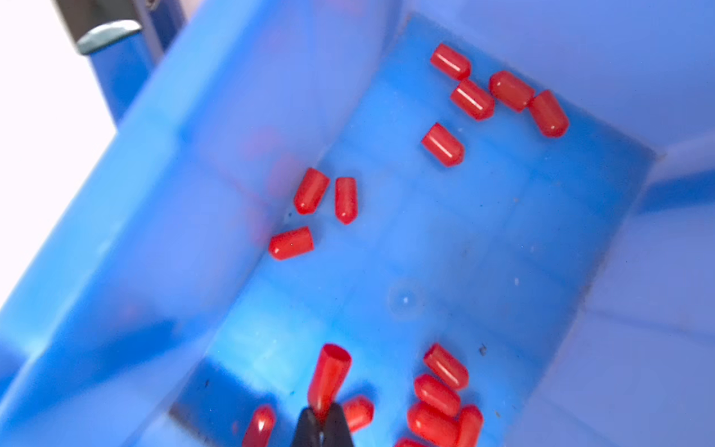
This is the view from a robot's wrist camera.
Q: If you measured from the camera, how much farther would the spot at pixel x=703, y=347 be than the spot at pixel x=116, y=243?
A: approximately 2.1 inches
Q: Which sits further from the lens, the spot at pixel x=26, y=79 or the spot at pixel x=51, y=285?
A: the spot at pixel x=26, y=79
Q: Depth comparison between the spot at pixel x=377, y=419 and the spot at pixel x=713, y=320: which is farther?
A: the spot at pixel x=377, y=419
